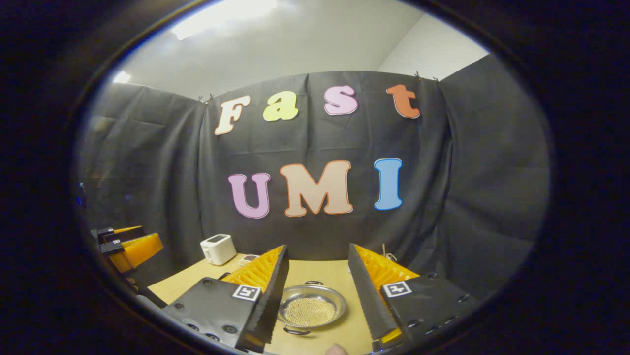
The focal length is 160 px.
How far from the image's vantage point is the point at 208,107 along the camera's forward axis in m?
0.905

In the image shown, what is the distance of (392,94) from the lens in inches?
32.46

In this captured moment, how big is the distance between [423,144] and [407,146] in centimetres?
13.4

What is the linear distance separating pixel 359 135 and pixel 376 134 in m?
0.108

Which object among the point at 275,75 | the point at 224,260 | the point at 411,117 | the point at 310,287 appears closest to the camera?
the point at 310,287

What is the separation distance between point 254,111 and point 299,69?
2.625 feet

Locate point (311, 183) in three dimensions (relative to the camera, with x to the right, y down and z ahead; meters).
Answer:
(-0.021, 0.009, 0.831)

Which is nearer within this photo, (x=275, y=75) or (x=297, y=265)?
(x=297, y=265)

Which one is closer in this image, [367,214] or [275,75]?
[367,214]

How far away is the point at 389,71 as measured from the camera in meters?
1.143

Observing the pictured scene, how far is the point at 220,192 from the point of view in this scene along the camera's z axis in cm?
85.5

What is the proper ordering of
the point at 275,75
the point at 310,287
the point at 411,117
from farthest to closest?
the point at 275,75
the point at 411,117
the point at 310,287

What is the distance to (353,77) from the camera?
0.844m

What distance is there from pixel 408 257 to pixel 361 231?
42.9cm

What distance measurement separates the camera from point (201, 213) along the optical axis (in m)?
0.856

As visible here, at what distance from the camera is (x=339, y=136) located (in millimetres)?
836

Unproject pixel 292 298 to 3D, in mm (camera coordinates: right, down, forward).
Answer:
(-92, 519, 457)

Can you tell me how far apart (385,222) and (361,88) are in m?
0.969

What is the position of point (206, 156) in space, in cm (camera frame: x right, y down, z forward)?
(-73.8, -19.6, 86.8)

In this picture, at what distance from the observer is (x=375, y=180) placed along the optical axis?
81.3 centimetres

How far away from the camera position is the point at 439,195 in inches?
30.21

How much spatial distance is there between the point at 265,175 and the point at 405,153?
82.4cm

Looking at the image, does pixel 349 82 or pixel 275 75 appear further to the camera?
pixel 275 75
